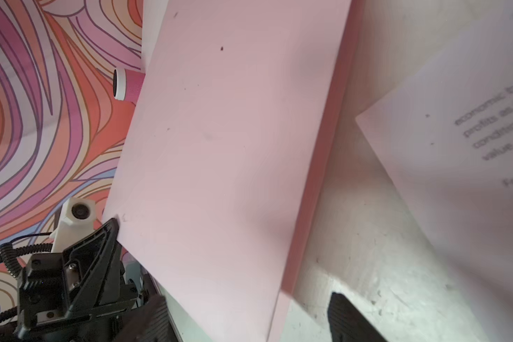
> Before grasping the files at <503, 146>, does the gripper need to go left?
nope
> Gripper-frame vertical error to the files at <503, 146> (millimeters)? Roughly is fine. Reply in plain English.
It's 57mm up.
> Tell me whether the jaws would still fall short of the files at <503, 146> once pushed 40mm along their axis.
nope
